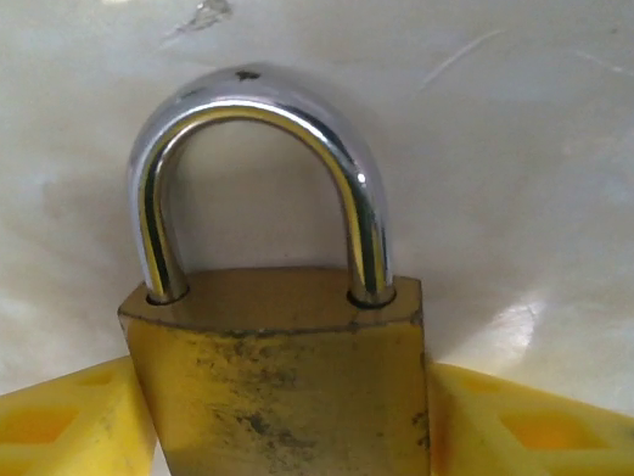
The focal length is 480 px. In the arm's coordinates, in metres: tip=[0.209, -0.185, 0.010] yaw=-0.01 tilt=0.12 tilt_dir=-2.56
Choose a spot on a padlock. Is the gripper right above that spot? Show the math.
Padlock: at (281, 376)
Going straight down, the gripper lands at: (289, 382)
Offset right in the image ≈ 0.000 m
Offset up in the image ≈ 0.018 m
Image right, in the arm's axes = (cos(yaw), sin(yaw)) = (cos(-0.01), sin(-0.01)) = (1.000, -0.010)
Image up, in the arm's axes = (-sin(yaw), cos(yaw)) = (0.010, 1.000)
Move = offset right × image right + offset up × image up = 0.000 × (1.000, -0.010) + 0.018 × (0.010, 1.000) = (0.000, 0.018) m
Target = tip + move = (0.209, -0.185) + (0.000, 0.018) = (0.209, -0.167) m
Distance to move = √(0.000² + 0.018²) = 0.018 m
Lined up (within 0.02 m)? 0.018 < 0.02, so yes
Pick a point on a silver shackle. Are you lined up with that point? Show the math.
Silver shackle: at (253, 94)
Going straight down, the gripper lands at: (289, 382)
Offset right in the image ≈ -0.005 m
Offset up in the image ≈ 0.058 m
Image right, in the arm's axes = (cos(yaw), sin(yaw)) = (cos(-0.01), sin(-0.01)) = (1.000, -0.010)
Image up, in the arm's axes = (-sin(yaw), cos(yaw)) = (0.010, 1.000)
Move = offset right × image right + offset up × image up = -0.005 × (1.000, -0.010) + 0.058 × (0.010, 1.000) = (-0.004, 0.058) m
Target = tip + move = (0.209, -0.185) + (-0.004, 0.058) = (0.205, -0.127) m
Distance to move = √((-0.004)² + 0.058²) = 0.058 m
Lined up (within 0.02 m)? 0.058 ≥ 0.02, so no
